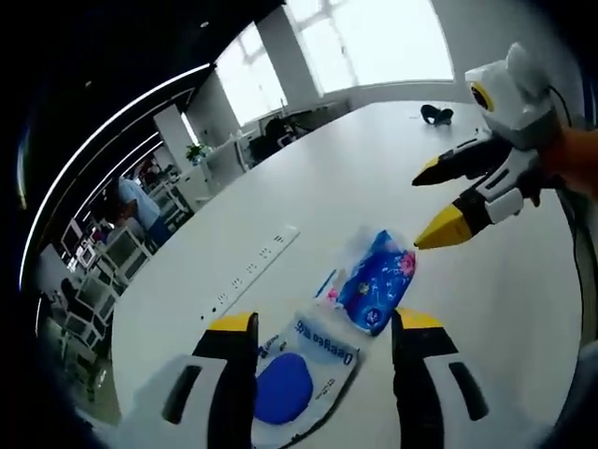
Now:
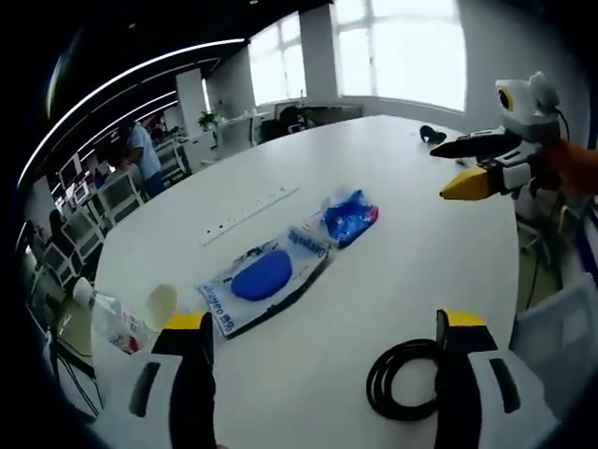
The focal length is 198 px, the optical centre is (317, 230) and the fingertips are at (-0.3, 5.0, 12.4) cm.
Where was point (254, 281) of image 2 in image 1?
[268, 400]
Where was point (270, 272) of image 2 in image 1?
[285, 389]
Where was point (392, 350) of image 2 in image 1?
out of view
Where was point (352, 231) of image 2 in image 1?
[386, 302]
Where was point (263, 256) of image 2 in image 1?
[272, 362]
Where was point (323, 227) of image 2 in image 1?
[342, 313]
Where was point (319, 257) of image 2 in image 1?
[346, 365]
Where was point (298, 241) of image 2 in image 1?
[312, 338]
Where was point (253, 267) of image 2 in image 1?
[262, 379]
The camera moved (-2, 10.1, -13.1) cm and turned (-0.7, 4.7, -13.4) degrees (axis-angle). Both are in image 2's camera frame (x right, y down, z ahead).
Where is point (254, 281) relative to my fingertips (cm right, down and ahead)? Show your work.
Match in image 1: (268, 400)
Lens distortion: too large to triangulate
Estimated depth ≈ 29.0 cm
Right of the camera ≈ -9.9 cm
Down from the camera ≈ 7.9 cm
Offset = (right, down, depth) - fingertips = (-9.9, 7.9, 29.0) - (-0.3, 5.0, 12.4) = (-9.6, 2.9, 16.6) cm
Between the fingers? no
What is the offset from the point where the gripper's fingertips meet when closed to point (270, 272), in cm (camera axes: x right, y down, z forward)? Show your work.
Match in image 1: (285, 389)
Lens distortion: too large to triangulate
Estimated depth ≈ 30.1 cm
Right of the camera ≈ -7.5 cm
Down from the camera ≈ 6.6 cm
Offset = (right, down, depth) - fingertips = (-7.5, 6.6, 30.1) - (-0.3, 5.0, 12.4) = (-7.2, 1.6, 17.7) cm
Between the fingers? no
